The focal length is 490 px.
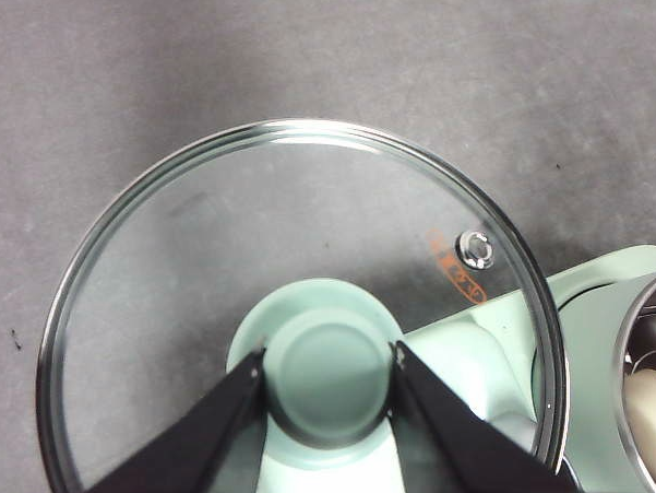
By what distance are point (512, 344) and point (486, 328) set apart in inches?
0.81

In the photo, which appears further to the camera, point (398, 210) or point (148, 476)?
point (398, 210)

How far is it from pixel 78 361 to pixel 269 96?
0.254m

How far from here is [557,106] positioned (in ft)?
1.503

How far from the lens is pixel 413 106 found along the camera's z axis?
1.441 ft

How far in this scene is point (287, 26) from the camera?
17.36 inches

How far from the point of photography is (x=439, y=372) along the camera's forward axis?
0.301 meters

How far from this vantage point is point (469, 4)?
1.553 feet

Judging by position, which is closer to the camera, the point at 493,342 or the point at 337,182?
the point at 493,342

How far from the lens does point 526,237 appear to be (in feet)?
1.395

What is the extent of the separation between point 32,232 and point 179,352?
0.141 m

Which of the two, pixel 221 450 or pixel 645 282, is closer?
pixel 221 450

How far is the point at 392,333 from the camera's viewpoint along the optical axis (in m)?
0.119

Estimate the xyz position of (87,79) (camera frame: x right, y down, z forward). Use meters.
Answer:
(-0.195, -0.136, 0.403)

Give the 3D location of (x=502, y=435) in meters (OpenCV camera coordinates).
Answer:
(0.028, 0.030, 0.080)

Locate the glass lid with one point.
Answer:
(245, 229)

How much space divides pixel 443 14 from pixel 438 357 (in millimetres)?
333

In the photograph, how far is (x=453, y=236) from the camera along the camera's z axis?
16.36 inches
